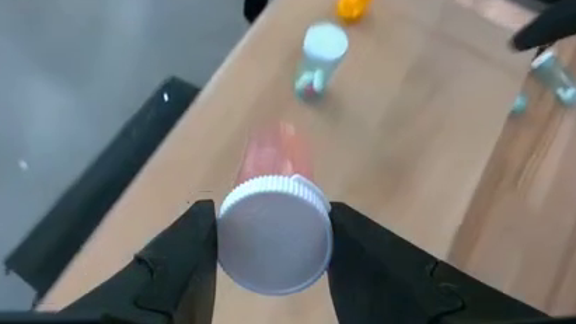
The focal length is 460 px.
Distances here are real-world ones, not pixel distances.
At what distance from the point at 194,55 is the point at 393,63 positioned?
45.93 inches

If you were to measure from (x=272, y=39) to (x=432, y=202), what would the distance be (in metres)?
0.164

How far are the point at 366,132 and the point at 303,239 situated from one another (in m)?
0.244

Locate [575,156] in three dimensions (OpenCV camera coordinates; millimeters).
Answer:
(308, -7, 524)

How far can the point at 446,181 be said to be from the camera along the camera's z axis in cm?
32.8

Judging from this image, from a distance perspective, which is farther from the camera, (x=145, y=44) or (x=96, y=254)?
(x=145, y=44)

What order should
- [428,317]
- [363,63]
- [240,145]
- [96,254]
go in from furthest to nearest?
[363,63] → [240,145] → [96,254] → [428,317]

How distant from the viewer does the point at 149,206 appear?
291mm

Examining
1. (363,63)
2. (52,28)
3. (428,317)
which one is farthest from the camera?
(52,28)

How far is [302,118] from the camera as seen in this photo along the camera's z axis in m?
0.328

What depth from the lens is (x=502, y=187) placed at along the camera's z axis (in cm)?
49.9

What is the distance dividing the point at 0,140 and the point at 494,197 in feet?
4.248

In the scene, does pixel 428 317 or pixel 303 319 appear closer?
pixel 428 317

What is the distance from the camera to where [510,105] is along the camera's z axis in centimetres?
35.8

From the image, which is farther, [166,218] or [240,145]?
[240,145]

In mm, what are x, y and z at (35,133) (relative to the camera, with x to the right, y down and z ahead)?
(-747, -82, 1264)

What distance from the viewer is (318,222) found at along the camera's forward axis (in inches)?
3.78

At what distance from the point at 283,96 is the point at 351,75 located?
55 millimetres

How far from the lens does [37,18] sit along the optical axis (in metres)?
1.387

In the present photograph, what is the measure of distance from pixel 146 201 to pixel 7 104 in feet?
4.130

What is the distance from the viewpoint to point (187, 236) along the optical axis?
0.083 metres

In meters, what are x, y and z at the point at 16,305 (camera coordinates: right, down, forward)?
(-0.707, 0.374, 1.115)

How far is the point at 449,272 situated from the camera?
0.248ft
